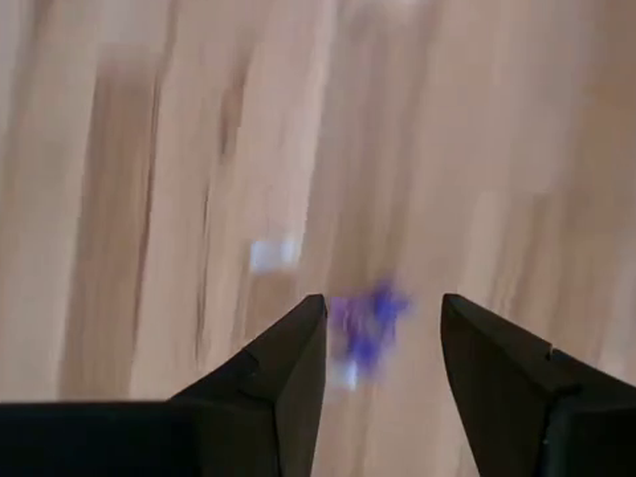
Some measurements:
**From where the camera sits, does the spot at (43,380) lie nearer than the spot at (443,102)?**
No

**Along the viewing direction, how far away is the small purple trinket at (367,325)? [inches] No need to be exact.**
Around 9 inches

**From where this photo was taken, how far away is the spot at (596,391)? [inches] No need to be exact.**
Around 2 inches

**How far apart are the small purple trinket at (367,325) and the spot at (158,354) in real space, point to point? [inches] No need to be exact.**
Around 5 inches

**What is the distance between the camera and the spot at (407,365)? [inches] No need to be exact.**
Around 9 inches

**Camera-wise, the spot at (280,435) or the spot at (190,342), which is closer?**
The spot at (280,435)

